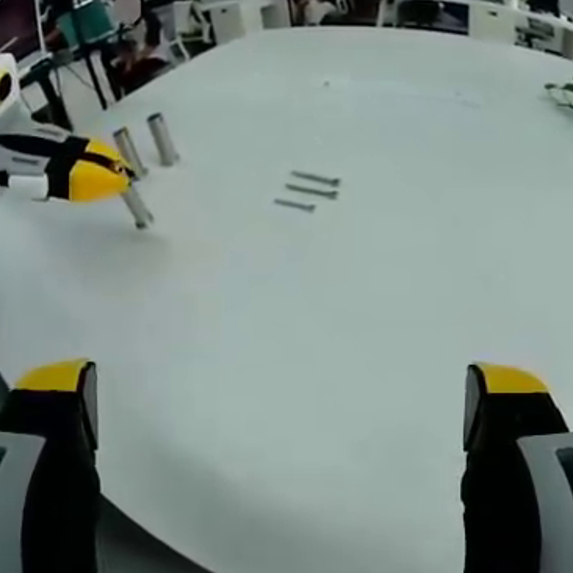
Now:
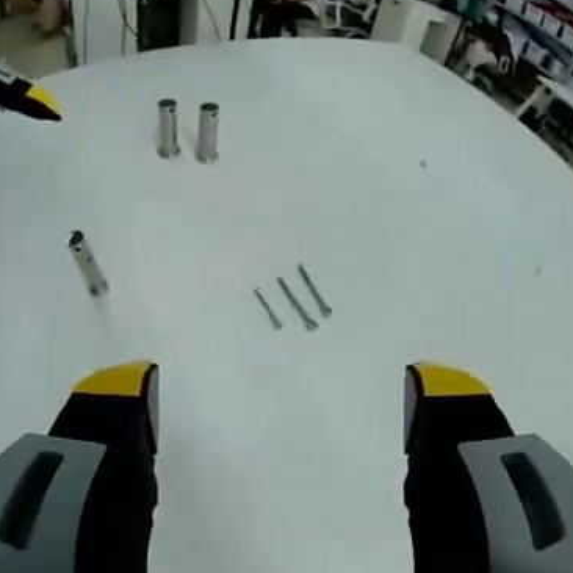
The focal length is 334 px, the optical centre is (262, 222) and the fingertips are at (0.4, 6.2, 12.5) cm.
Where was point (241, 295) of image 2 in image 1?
[268, 206]
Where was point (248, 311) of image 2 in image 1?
[280, 211]
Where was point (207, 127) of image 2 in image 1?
[161, 134]
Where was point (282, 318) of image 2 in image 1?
[308, 203]
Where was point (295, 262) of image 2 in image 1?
[288, 171]
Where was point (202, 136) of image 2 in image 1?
[161, 145]
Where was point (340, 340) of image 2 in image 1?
[358, 192]
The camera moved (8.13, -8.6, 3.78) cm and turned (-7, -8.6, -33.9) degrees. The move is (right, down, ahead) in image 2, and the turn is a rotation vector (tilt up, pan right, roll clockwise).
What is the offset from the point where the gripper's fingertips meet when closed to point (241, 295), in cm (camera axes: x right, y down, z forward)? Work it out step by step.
Match in image 1: (268, 206)
Lens distortion: small
Corrected for the turn = (268, 206) rotated by (7, 8.6, 33.9) degrees = (336, 187)
Shift in y = 187 - 295 = -108 px
Pixels from centre = 187 - 222 = -35 px
Depth = (focal length · move down - pixels from centre · move ahead) / shift = (334 · (-8.6) - (-35) · 3.78) / (-108) = (-2872.4 - (-132.3)) / (-108) = -2740.1 / (-108) = 25.4 cm
Right of the camera = (x - centre x) · depth / focal length = (241 - 262) · 25.4 / 334 = -1.6 cm
Down from the camera = (y - centre y) · depth / focal length = (295 - 222) · 25.4 / 334 = 5.6 cm
From the fingertips = (right, down, depth) - fingertips = (-1.6, 5.6, 25.4) - (0.4, 6.2, 12.5) = (-2.0, -0.6, 12.9) cm
If I closed now, would that point be between the fingertips? no
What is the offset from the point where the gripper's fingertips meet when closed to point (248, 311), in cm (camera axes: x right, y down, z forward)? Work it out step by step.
Match in image 1: (280, 211)
Lens distortion: small
Corrected for the turn = (280, 211) rotated by (7, 8.6, 33.9) degrees = (344, 199)
Shift in y = 199 - 311 = -112 px
Pixels from centre = 199 - 222 = -23 px
Depth = (focal length · move down - pixels from centre · move ahead) / shift = (334 · (-8.6) - (-23) · 3.78) / (-112) = (-2872.4 - (-86.94)) / (-112) = -2785.46 / (-112) = 24.9 cm
Right of the camera ≈ -1.1 cm
Down from the camera ≈ 6.8 cm
From the fingertips = (right, down, depth) - fingertips = (-1.1, 6.8, 24.9) - (0.4, 6.2, 12.5) = (-1.5, 0.6, 12.4) cm
If I closed now, would that point be between the fingertips? no
